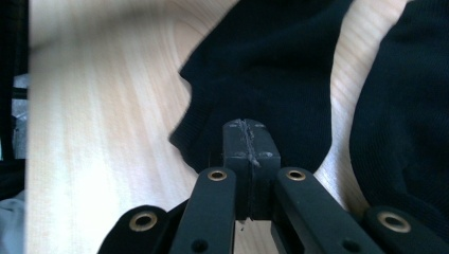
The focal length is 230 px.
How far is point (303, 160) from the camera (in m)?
0.09
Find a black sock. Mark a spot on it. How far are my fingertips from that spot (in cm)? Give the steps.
Where the fingertips would meet: pixel (242, 140), depth ≈ 11.2 cm
Black sock: pixel (257, 68), depth ≈ 12.3 cm
Ahead = object depth − fingertip depth = 12.3 − 11.2 = 1.1 cm
Right of the fingertips ≈ 0.9 cm
Down from the fingertips ≈ -3.8 cm
Total distance = √(ahead² + right² + down²) = √(1.1² + 0.9² + (-3.8)²) = 4.1 cm
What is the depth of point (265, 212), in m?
0.08
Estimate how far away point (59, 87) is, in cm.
17.0
